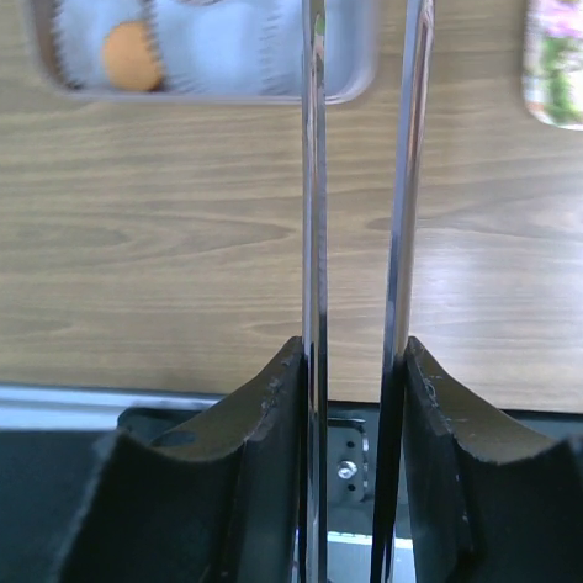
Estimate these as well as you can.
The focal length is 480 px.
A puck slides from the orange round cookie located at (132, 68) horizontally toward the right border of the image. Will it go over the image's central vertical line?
yes

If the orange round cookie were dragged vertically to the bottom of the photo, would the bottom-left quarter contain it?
yes

